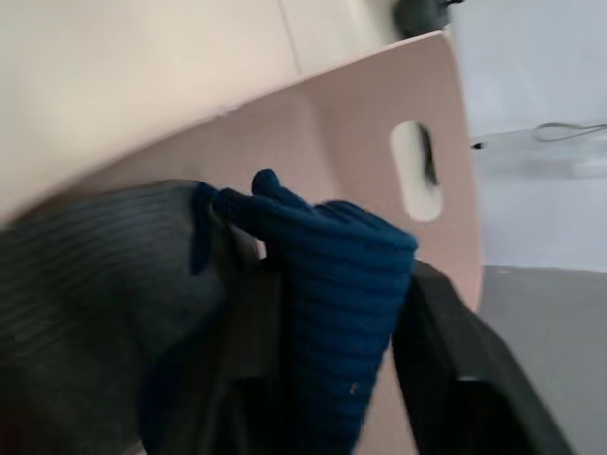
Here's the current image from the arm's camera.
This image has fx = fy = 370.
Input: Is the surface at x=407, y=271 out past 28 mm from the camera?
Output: yes
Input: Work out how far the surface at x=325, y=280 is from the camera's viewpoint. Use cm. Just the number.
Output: 6.8
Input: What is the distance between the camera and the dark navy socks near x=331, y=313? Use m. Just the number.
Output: 0.068
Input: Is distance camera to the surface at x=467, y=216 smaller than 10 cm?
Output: no
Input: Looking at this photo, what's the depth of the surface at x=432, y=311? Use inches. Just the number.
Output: 2.6
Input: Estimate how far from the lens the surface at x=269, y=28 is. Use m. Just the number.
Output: 0.219
